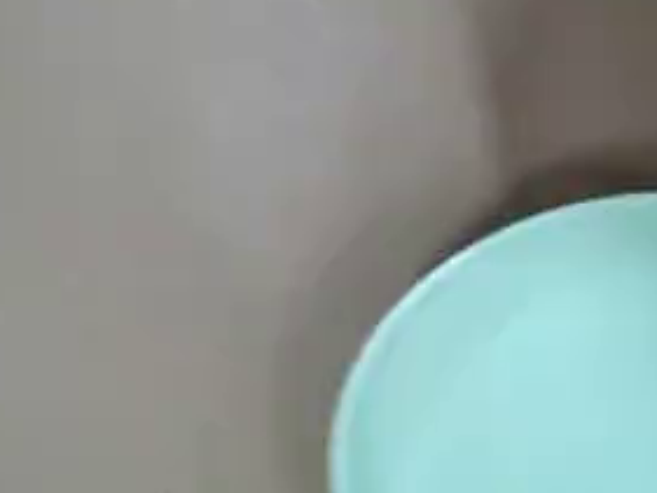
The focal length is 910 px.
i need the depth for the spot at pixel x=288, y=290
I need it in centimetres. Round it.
29 cm.
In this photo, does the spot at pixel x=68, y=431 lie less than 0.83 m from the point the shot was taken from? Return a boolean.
True
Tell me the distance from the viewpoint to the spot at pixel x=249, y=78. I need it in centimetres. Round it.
26 cm.
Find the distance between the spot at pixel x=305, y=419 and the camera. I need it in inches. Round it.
12 in.
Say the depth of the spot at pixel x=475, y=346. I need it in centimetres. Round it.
27 cm.
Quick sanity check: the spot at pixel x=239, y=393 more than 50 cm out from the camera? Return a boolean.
False
